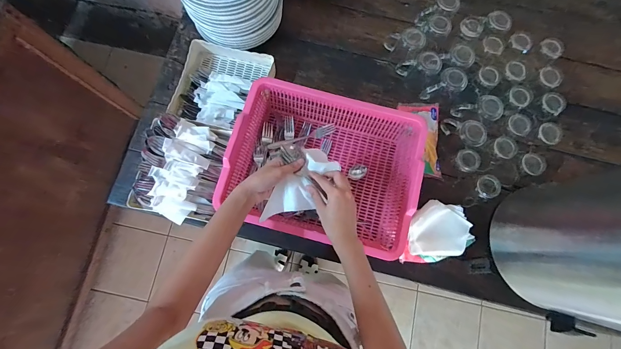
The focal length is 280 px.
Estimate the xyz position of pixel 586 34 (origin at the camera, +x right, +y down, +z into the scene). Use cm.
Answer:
(77.7, -39.4, 79.6)

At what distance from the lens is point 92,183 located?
3.404ft

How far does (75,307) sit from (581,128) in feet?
5.83

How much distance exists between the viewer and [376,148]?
694 mm

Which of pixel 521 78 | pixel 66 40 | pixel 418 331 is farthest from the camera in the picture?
pixel 66 40

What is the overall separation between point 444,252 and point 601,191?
0.26 m

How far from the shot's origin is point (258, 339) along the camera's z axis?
0.24 m

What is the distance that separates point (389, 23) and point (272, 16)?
1.060 ft

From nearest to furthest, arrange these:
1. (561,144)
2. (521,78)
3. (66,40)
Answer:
(521,78) → (561,144) → (66,40)

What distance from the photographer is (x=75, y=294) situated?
1.08 meters

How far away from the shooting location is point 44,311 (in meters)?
0.95

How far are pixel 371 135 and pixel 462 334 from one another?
1118 mm

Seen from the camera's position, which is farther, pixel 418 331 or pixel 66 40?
pixel 66 40

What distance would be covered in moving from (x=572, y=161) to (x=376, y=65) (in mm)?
562

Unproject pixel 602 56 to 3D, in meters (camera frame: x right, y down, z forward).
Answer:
(0.814, -0.330, 0.790)

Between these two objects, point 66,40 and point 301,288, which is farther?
point 66,40

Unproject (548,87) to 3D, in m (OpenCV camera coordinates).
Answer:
(0.552, -0.203, 0.657)

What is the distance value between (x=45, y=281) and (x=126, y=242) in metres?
0.31

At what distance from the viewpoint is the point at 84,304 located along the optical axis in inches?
44.96

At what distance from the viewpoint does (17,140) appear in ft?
2.54

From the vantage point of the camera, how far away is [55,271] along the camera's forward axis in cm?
96.5

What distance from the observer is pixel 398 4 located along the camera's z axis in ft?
2.62

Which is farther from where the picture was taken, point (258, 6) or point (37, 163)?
point (37, 163)
